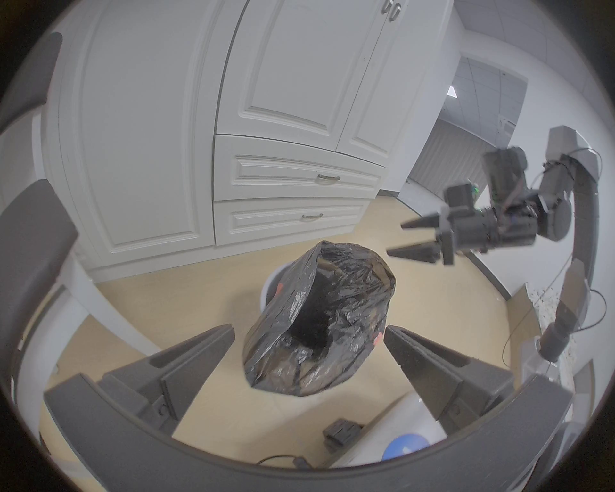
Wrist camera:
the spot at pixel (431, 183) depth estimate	484.1 cm
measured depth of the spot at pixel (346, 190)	69.7 cm
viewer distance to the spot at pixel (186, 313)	41.4 cm
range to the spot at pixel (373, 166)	68.0 cm
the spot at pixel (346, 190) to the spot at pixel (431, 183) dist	629.4 cm
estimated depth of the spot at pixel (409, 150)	163.6 cm
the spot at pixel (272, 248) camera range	73.3 cm
